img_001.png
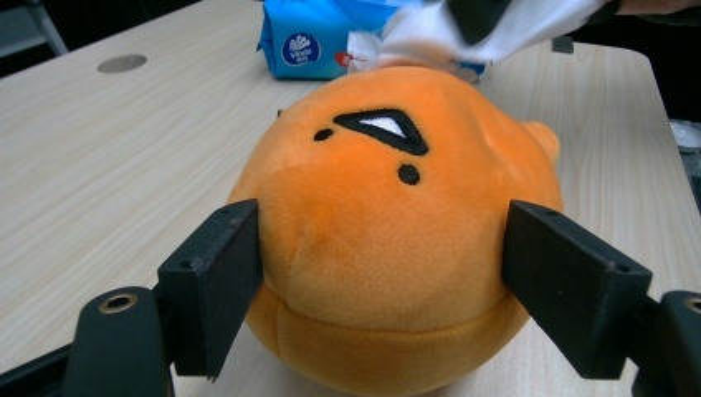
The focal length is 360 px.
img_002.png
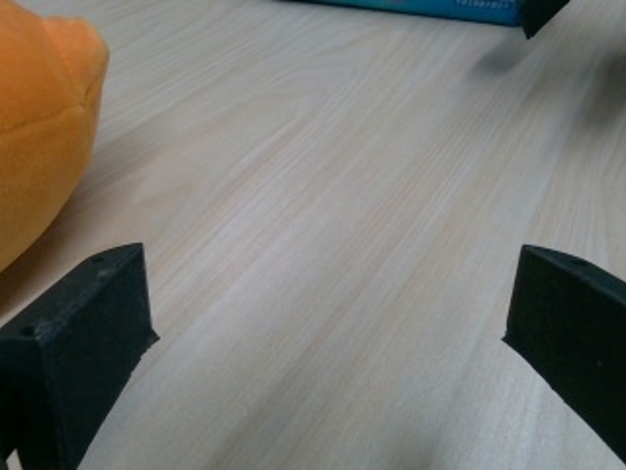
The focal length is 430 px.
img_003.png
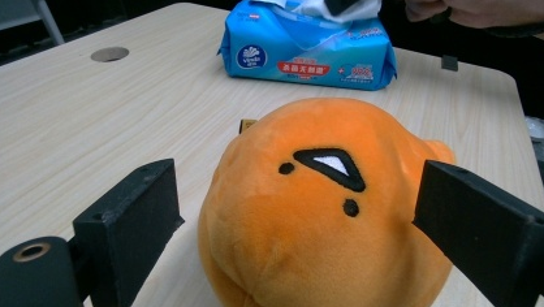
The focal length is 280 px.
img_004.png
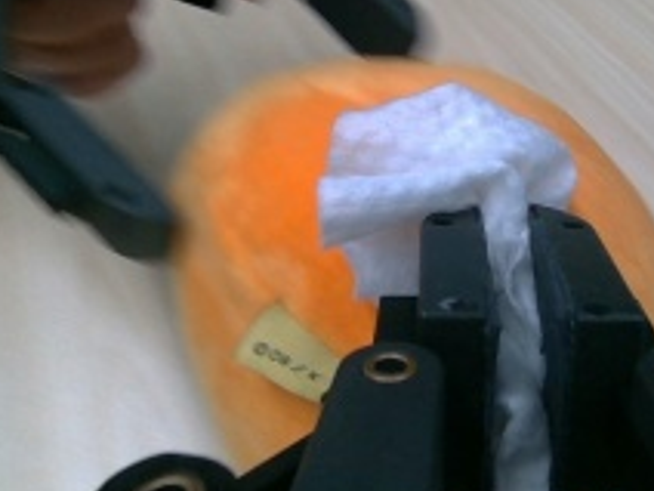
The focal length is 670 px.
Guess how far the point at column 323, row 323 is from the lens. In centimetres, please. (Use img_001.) 8.0
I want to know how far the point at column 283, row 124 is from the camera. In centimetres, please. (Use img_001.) 9.7
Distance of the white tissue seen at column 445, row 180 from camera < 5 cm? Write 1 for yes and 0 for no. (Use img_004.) 0
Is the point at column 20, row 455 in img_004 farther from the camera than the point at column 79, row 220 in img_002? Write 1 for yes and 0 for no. 1
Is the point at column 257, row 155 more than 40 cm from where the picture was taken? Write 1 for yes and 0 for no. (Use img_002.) 0
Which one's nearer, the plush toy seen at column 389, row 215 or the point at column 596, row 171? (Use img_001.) plush toy seen at column 389, row 215
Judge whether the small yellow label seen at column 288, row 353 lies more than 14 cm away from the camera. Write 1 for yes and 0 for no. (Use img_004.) 0
